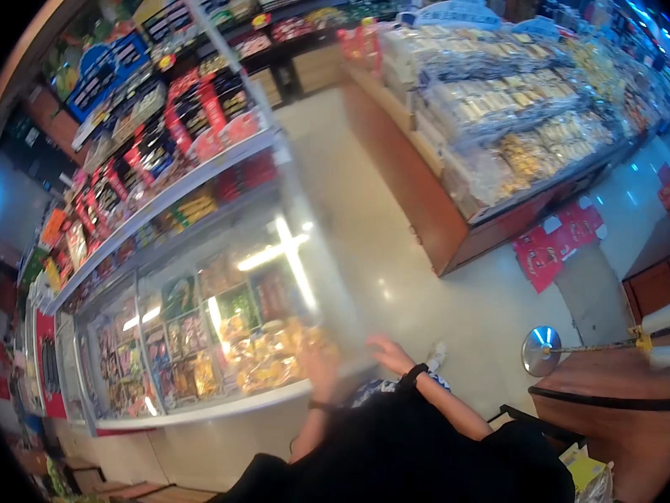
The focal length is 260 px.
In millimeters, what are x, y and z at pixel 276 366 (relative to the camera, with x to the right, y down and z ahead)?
(-186, 358, 738)

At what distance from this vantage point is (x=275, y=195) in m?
0.959

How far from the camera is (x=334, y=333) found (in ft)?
2.450

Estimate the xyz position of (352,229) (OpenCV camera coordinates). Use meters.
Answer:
(0.142, -0.182, 2.124)

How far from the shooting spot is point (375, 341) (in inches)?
23.41

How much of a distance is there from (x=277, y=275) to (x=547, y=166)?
1.214 m

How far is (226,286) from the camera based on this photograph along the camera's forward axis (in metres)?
1.091

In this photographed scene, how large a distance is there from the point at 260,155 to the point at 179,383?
1051 mm

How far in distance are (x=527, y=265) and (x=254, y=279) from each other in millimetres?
1699

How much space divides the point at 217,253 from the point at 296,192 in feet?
1.577

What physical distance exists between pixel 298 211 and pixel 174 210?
554 mm

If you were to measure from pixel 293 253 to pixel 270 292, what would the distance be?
0.265 meters

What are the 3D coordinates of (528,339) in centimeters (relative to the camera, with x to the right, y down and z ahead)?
(129.2, 59.7, 129.5)

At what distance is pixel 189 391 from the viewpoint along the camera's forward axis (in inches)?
34.46

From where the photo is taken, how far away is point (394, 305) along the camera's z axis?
6.451 ft

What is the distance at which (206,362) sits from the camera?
93.5cm

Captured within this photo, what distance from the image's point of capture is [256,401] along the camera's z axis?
0.753m

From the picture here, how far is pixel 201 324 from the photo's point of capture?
3.432 ft
